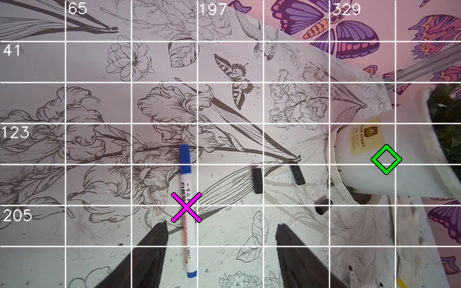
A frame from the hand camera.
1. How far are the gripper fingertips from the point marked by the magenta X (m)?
0.105
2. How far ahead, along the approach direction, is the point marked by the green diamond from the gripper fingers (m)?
0.150
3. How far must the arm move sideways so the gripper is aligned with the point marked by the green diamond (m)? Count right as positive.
0.263
